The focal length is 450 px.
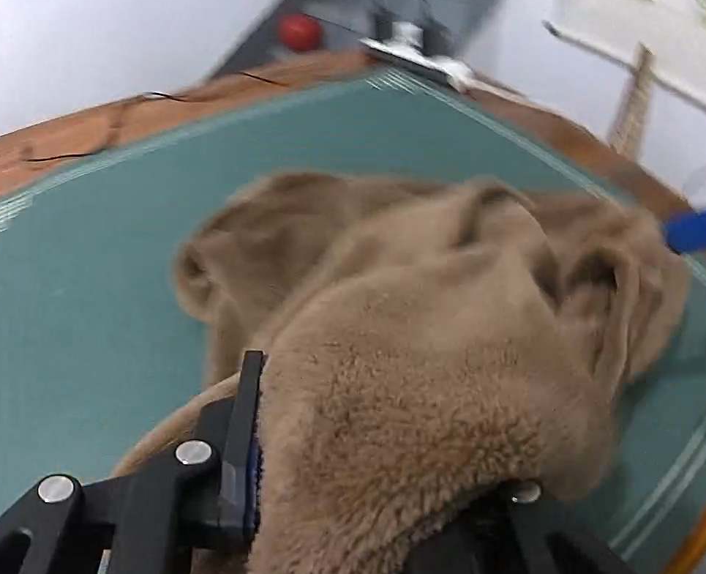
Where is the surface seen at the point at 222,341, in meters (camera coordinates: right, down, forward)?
(-0.089, 0.039, 0.300)

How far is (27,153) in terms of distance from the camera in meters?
0.607

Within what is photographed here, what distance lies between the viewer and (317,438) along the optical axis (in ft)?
0.265

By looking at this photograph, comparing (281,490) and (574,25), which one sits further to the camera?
(574,25)

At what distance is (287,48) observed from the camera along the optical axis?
1.919 metres

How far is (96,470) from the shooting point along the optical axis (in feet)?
0.847

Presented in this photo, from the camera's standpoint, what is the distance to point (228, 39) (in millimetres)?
1802

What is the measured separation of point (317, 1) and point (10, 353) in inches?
85.49

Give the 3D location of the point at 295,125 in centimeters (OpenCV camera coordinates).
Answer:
(-7.7, -22.3, 59.2)

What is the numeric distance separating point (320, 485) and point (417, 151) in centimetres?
50.8

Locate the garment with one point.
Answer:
(404, 277)

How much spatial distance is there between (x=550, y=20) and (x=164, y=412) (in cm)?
165.5

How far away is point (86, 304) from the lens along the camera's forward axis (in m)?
0.366

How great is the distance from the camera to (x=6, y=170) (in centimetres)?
56.9

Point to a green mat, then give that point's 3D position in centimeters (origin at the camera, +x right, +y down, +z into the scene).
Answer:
(74, 307), at (-25.8, 2.4, 36.3)

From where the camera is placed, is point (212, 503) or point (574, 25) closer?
point (212, 503)

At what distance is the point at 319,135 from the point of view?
571 mm

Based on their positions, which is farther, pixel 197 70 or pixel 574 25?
pixel 197 70
